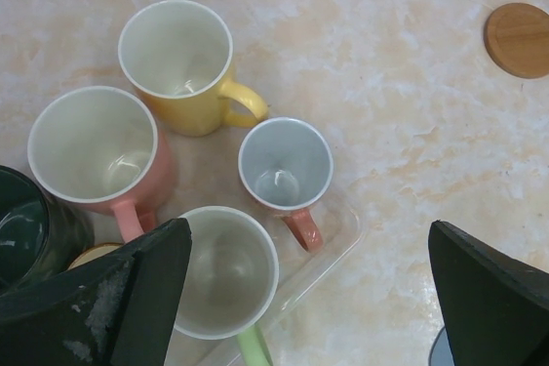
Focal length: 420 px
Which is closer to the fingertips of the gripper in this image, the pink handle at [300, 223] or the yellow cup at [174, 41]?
The pink handle
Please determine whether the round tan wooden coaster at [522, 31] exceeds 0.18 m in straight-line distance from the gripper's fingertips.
Yes
